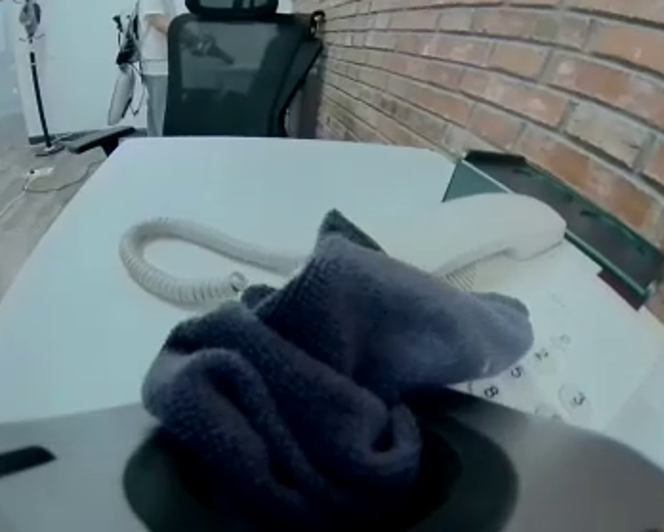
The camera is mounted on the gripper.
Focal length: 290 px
<question>Range to the spot at x=502, y=21, in centimetres? A rough figure will do. Leave out the unit.</question>
<answer>35</answer>
<question>How long would a straight line from the spot at x=571, y=132 to the spot at x=449, y=86 be, in centimetres? A rough figure will do. Leave out the unit.</question>
<answer>29</answer>
<question>Distance of the bunched dark-blue knitted cloth at x=340, y=355 from the lens, in centimetres? A rough figure will do. Leave out the unit.</question>
<answer>8</answer>
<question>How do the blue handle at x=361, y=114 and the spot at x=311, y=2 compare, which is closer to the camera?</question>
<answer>not in the image</answer>
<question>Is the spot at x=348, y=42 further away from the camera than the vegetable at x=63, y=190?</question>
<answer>no vegetable in this image</answer>
